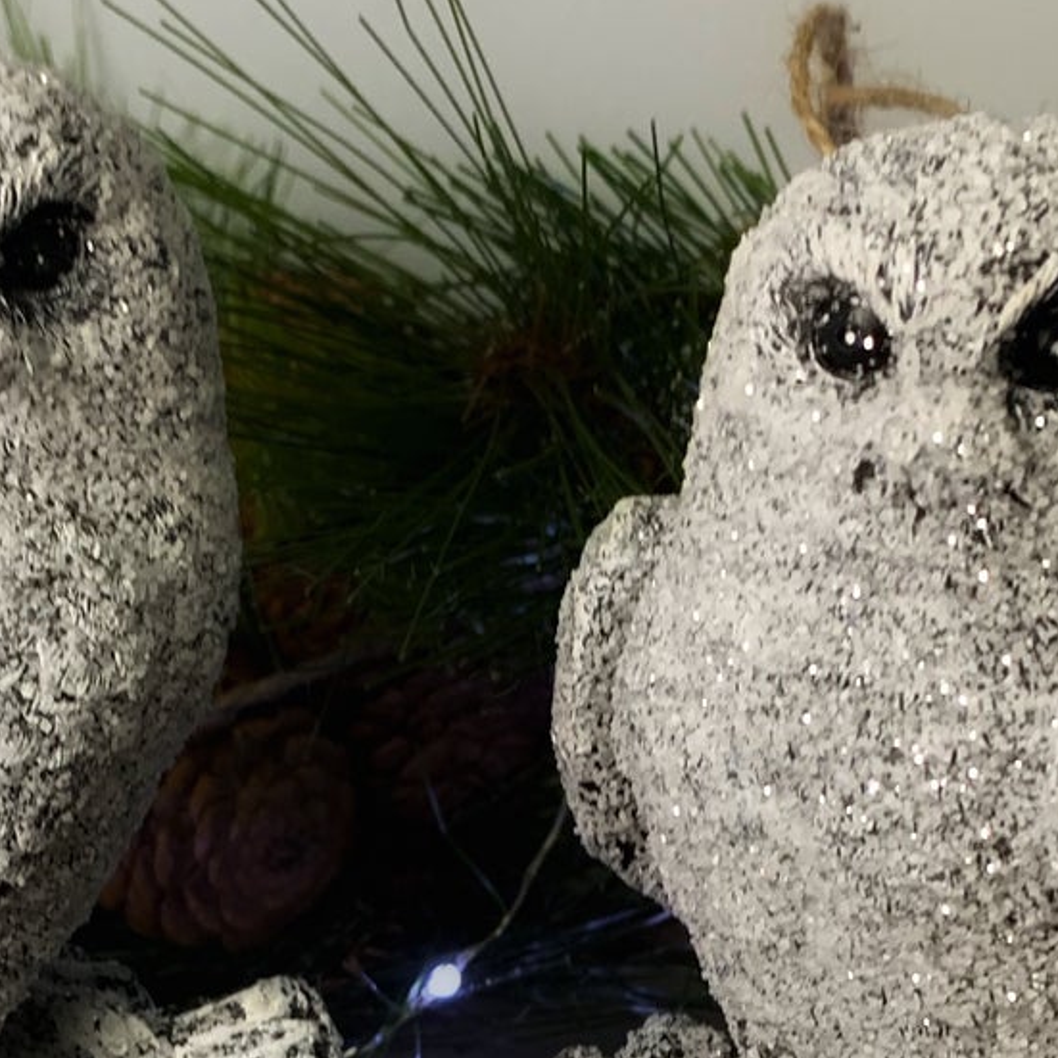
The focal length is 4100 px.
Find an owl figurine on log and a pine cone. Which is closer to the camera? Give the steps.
Owl figurine on log: at (970, 974), depth ~ 40.4 cm
Pine cone: at (239, 834), depth ~ 49.5 cm
Comparison: 40.4 < 49.5
Closer to the camera: owl figurine on log
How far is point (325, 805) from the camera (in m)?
0.50
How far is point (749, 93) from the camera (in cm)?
53.6
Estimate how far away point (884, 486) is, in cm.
39.1
